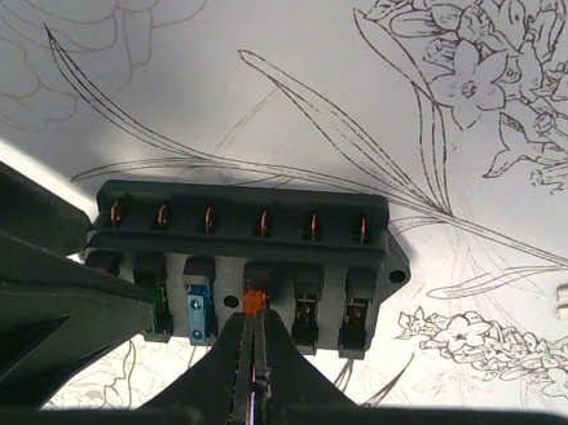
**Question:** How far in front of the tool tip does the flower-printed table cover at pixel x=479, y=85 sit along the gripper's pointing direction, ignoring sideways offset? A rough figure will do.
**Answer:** Estimated 2 in.

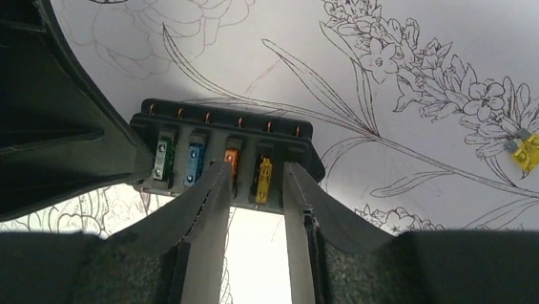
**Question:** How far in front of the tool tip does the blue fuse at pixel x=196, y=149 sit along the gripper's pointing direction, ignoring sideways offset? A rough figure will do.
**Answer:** Estimated 1 in.

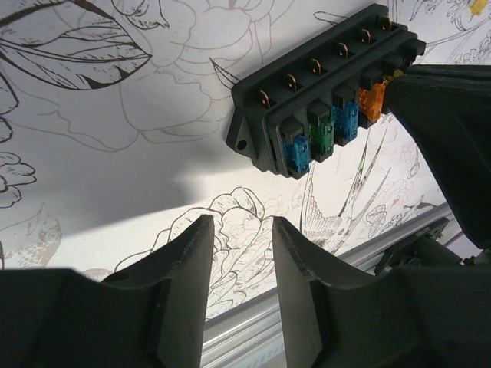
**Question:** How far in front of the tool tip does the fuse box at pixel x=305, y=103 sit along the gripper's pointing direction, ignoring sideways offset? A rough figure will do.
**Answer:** Estimated 1 in.

